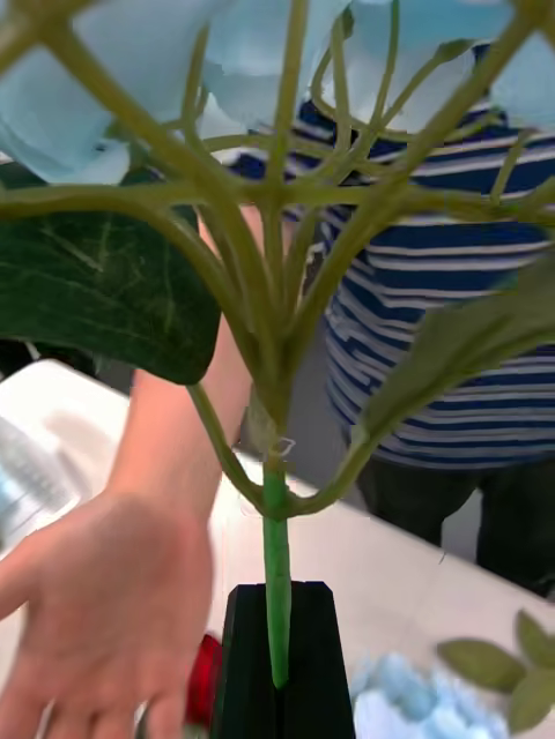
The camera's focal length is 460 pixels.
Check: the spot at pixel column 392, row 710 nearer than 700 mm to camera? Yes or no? Yes.
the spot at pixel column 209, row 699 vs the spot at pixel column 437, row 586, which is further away Of the two, the spot at pixel column 209, row 699 and the spot at pixel column 437, row 586, the farther is the spot at pixel column 437, row 586.
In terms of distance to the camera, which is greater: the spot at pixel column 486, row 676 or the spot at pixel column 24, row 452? Comparing the spot at pixel column 486, row 676 with the spot at pixel column 24, row 452, the object at greater depth is the spot at pixel column 24, row 452.
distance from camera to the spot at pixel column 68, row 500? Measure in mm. The spot at pixel column 68, row 500 appears at a camera distance of 618 mm.
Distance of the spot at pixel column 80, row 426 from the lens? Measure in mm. The camera is separated from the spot at pixel column 80, row 426 by 791 mm.
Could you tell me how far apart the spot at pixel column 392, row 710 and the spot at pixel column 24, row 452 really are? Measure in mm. The Euclidean distance from the spot at pixel column 392, row 710 to the spot at pixel column 24, row 452 measures 571 mm.
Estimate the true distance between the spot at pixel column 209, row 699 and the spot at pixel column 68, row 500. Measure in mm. The spot at pixel column 68, row 500 lies at a distance from the spot at pixel column 209, row 699 of about 335 mm.
